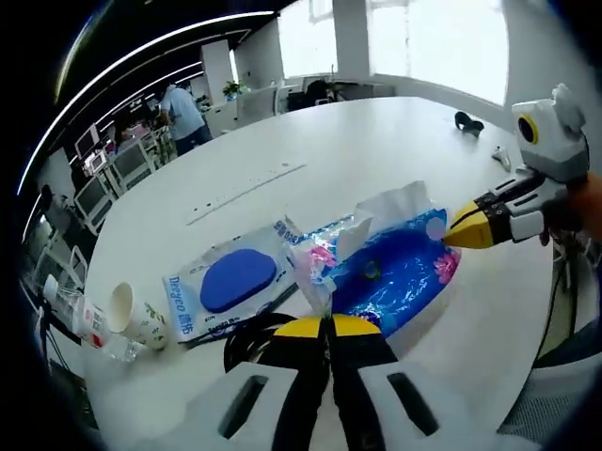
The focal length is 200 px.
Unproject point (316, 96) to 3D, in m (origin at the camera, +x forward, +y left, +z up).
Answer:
(2.057, 0.047, 1.677)

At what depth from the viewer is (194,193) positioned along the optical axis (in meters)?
0.424

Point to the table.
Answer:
[376, 141]

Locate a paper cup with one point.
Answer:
(130, 317)

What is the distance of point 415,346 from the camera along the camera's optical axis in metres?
0.167

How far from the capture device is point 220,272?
238 millimetres

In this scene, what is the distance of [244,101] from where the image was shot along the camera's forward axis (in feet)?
4.215

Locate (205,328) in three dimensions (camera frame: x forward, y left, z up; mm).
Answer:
(185, 134, -113)

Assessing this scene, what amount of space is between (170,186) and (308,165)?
0.444 metres

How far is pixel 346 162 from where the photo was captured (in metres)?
0.438

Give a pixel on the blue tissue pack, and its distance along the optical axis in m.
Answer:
(390, 268), 0.145 m

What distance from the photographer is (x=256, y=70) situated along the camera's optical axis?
12.249ft

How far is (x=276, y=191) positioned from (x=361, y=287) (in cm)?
29.5

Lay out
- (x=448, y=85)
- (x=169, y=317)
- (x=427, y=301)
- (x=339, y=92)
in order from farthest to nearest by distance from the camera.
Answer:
1. (x=339, y=92)
2. (x=448, y=85)
3. (x=169, y=317)
4. (x=427, y=301)

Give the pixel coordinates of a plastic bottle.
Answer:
(80,315)

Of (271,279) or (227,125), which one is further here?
(227,125)

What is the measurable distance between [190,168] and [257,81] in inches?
206.02

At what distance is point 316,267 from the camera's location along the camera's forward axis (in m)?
0.122

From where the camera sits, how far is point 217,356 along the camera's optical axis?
0.172 m

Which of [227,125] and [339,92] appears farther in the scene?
[227,125]

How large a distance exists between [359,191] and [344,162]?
0.121 meters
